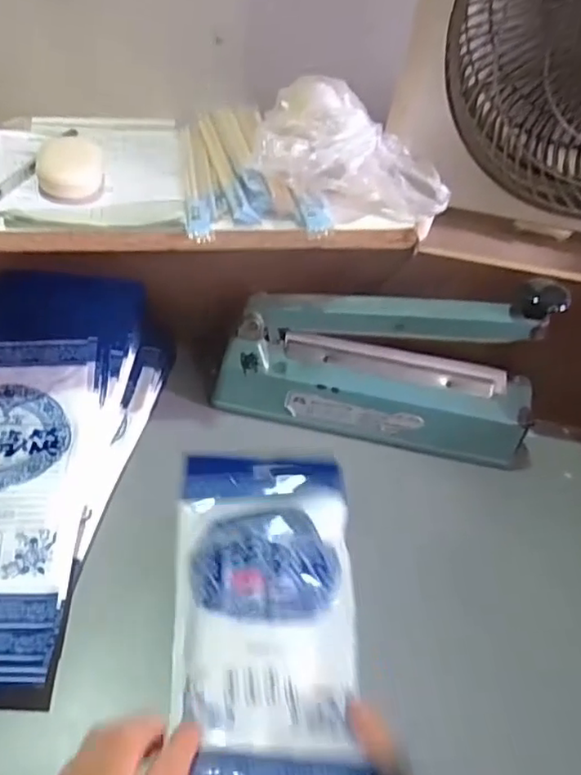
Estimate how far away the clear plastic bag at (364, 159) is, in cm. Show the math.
Endpoints: (268, 111), (447, 207)
Actual span ≈ 18.3 cm
Span in the image = sqrt((447 - 268)^2 + (207 - 111)^2) = 203 px
Focal length ≈ 610 px
Depth = focal length * actual span / span in the image = 610 * 18.3 / 203 = 55.0 cm
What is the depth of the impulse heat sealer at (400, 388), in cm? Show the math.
Endpoints: (230, 337), (532, 398)
Actual span ≈ 29.6 cm
Span in the image = sqrt((532 - 230)^2 + (398 - 337)^2) = 308 px
Depth = focal length * actual span / span in the image = 610 * 29.6 / 308 = 58.6 cm
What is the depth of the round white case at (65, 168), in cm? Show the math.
Endpoints: (35, 169), (103, 169)
Actual span ≈ 6.0 cm
Span in the image = 103 - 35 = 68 px
Depth = focal length * actual span / span in the image = 610 * 6.0 / 68 = 53.8 cm
